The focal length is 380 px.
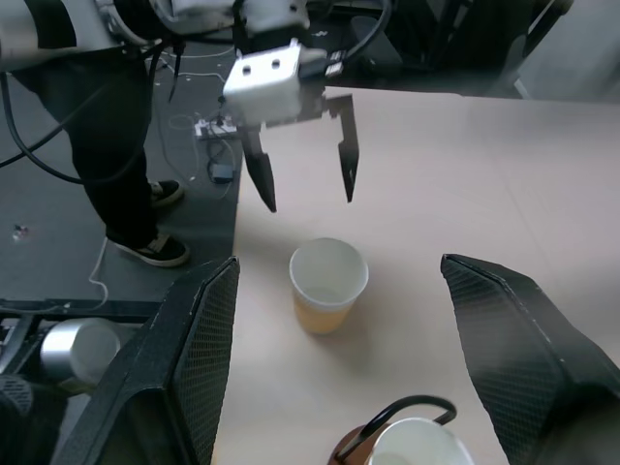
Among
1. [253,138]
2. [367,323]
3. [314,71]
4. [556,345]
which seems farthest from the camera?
[367,323]

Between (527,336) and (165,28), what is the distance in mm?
342

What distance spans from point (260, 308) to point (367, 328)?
0.370 ft

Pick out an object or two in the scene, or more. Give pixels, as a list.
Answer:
- person (117,127)

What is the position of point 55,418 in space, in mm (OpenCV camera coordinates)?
(-246, 184, 373)

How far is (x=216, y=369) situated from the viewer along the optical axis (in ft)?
0.26

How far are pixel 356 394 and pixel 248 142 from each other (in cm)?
24.6

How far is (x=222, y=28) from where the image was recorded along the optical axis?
290 millimetres

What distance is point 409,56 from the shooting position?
41.30 inches

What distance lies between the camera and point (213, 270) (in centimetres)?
8.6

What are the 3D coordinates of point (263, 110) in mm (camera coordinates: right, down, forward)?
(-26, -76, 236)

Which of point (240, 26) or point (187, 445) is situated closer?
point (187, 445)

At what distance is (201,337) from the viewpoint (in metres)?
0.07

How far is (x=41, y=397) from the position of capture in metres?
0.36

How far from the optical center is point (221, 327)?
0.09m

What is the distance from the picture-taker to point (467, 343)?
0.09 m

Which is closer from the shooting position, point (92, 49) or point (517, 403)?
point (517, 403)

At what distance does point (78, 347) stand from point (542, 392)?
447 mm
